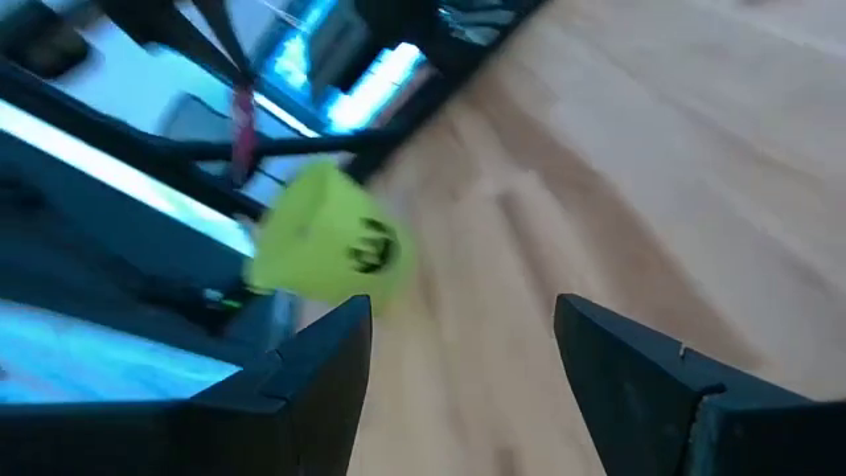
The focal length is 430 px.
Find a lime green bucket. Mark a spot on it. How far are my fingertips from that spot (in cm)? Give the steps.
Where the fingertips would meet: at (473, 312), depth ≈ 10.9 cm
Lime green bucket: at (333, 255), depth ≈ 39.3 cm
Forward = object depth − fingertip depth = 39.3 − 10.9 = 28.4 cm
Right of the fingertips ≈ -10.0 cm
Down from the fingertips ≈ -0.4 cm
Distance = √(forward² + right² + down²) = √(28.4² + (-10.0)² + (-0.4)²) = 30.1 cm
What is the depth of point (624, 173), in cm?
30.8
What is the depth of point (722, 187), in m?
0.252
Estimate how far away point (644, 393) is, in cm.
7.0
